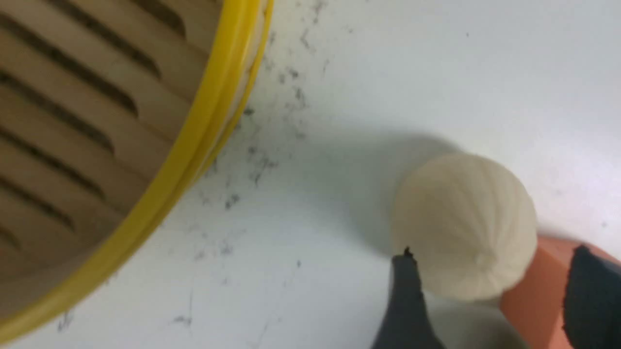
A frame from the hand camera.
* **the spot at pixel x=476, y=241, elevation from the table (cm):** 4.1
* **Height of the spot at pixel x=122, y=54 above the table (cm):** 2.7
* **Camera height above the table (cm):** 18.1
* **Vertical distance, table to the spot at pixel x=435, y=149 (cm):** 0.0
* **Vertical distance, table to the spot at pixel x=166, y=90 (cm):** 2.8
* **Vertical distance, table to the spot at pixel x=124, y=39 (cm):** 2.7
